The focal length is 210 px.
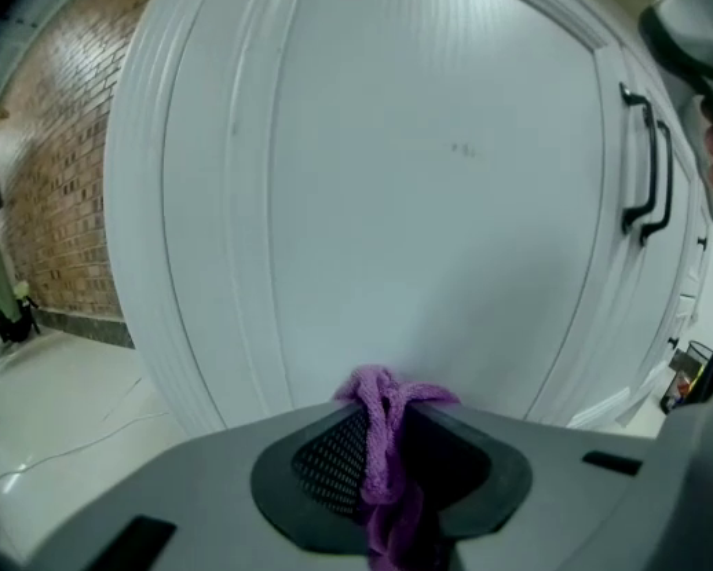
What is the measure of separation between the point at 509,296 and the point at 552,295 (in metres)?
0.031

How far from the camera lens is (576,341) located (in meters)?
0.103

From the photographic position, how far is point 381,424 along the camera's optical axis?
8.4 cm

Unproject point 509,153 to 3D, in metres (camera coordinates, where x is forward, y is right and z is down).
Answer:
(0.072, 0.068, -0.063)

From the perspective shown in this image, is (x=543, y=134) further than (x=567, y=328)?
No

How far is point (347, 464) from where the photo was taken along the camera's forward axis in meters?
0.074

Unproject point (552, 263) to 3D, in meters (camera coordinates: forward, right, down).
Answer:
(0.087, 0.109, -0.014)

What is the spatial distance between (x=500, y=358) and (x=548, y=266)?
0.220ft

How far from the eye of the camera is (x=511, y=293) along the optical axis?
98 mm

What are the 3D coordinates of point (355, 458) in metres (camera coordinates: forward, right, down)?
(0.079, -0.003, 0.081)

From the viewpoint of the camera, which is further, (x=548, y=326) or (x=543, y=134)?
(x=548, y=326)

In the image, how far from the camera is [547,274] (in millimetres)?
89

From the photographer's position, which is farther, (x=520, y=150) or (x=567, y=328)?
(x=567, y=328)

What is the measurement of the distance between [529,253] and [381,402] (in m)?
0.109

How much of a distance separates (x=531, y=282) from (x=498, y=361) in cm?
5.8

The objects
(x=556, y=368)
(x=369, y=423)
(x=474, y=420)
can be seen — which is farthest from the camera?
(x=556, y=368)

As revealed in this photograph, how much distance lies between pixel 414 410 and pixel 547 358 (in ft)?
0.383

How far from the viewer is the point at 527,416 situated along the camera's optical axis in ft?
0.424

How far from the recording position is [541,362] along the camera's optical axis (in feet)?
0.361

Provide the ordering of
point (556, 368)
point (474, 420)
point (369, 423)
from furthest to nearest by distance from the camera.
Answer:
1. point (556, 368)
2. point (369, 423)
3. point (474, 420)

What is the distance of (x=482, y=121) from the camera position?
6.9 cm

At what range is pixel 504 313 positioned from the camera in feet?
0.339

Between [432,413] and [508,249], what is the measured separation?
8.9 cm
